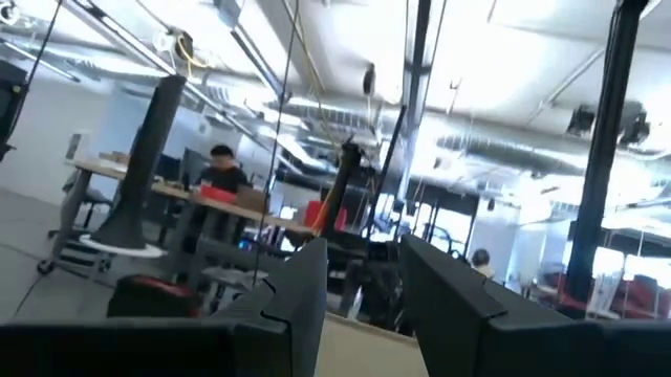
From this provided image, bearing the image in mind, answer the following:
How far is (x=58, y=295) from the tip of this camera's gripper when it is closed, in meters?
3.23

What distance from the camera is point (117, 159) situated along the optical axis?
2.97 m

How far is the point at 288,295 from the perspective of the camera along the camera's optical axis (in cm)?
6.6

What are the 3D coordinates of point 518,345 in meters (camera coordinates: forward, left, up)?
(0.051, -0.028, -0.024)

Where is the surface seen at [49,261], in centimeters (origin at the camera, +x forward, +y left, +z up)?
(290.8, 250.0, -60.5)

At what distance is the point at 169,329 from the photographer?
34mm

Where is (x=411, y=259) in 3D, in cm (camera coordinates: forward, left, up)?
(9.6, -2.1, -1.9)

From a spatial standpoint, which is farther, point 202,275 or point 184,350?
point 202,275

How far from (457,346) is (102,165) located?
342.4 cm

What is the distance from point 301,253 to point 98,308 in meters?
3.02

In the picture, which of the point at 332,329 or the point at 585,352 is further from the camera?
the point at 332,329

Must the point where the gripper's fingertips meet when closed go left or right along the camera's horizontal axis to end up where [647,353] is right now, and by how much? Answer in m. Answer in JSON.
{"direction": "right", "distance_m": 0.023}

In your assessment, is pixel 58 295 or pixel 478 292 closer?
pixel 478 292

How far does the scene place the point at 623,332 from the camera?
35mm

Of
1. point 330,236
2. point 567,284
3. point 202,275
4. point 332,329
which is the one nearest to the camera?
point 332,329

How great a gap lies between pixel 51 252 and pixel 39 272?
34.9cm

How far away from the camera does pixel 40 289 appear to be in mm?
2483

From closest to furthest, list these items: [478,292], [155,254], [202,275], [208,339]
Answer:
[208,339], [478,292], [155,254], [202,275]

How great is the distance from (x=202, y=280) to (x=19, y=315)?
106.3 cm

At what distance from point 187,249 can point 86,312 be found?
75.5 centimetres

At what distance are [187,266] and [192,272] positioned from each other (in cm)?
7.3

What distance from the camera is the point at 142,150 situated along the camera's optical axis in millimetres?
1787

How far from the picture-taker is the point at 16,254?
9.536 feet

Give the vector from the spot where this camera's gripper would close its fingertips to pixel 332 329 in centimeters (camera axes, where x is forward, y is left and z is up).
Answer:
(36.4, 1.7, -17.4)

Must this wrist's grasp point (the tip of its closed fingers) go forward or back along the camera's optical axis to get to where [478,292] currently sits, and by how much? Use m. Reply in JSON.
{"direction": "back", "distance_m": 0.042}

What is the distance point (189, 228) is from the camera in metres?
2.70

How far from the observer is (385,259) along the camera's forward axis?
64.7cm
